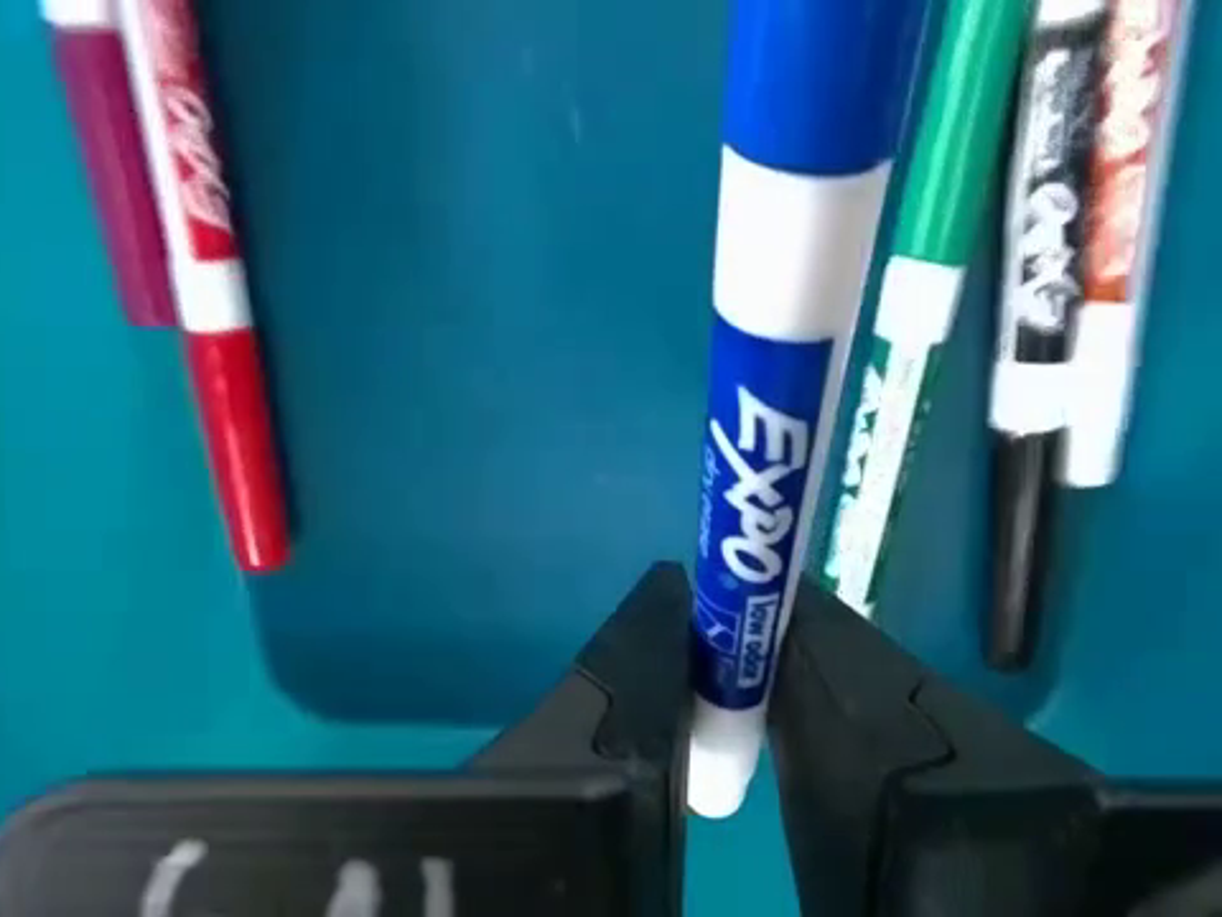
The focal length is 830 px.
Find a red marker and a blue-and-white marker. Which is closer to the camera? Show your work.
Red marker: pixel (217, 319), depth ≈ 14.1 cm
Blue-and-white marker: pixel (823, 52), depth ≈ 4.2 cm
Depths: 4.2 < 14.1
Closer to the camera: blue-and-white marker
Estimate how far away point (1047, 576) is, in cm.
15.2
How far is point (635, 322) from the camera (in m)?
0.146
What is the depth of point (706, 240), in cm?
14.0
